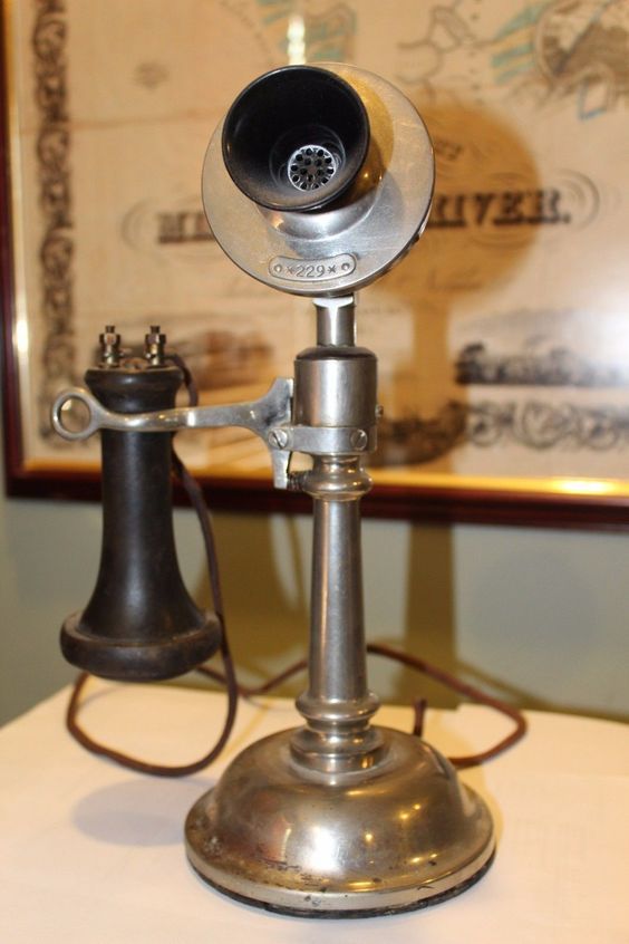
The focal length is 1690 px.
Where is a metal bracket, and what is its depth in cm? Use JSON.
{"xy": [190, 420], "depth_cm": 62.5}
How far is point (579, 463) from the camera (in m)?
0.819
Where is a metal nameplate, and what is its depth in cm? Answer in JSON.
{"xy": [311, 268], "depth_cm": 58.7}
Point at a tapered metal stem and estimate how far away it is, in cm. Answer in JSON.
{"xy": [336, 546], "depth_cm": 61.6}
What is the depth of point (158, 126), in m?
0.864
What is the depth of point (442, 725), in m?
0.754
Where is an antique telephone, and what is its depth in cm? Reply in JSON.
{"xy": [141, 619], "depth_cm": 64.0}
